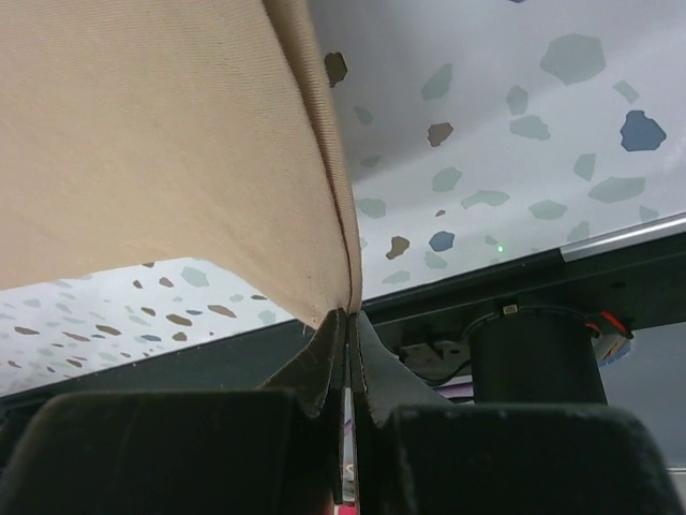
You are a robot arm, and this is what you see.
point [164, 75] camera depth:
0.138 m
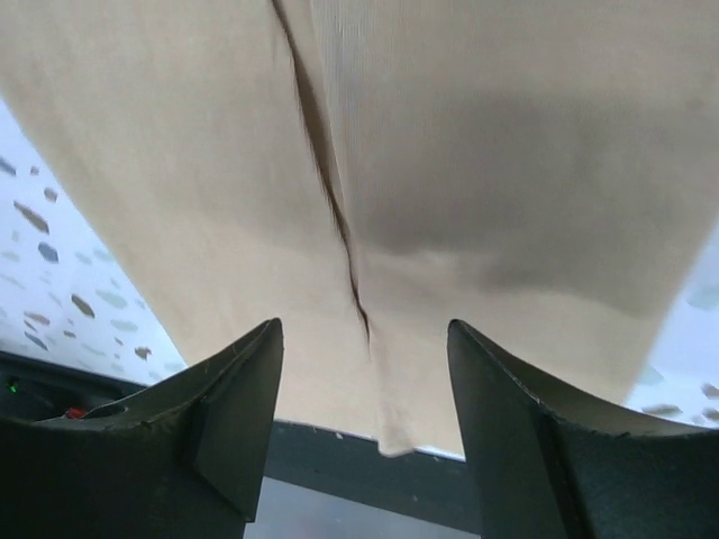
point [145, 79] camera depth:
0.142 m
